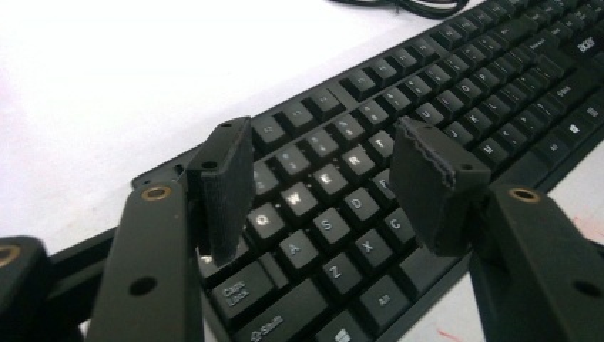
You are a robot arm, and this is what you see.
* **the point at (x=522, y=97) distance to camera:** 19 centimetres
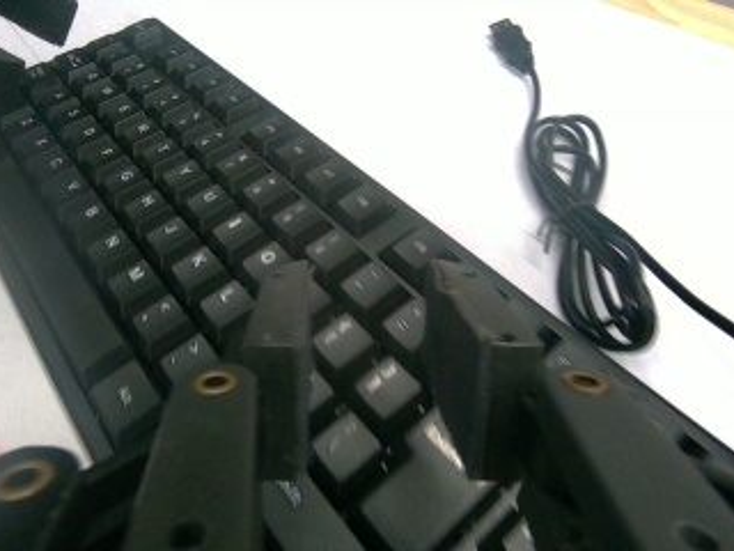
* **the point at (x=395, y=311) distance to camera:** 15 centimetres
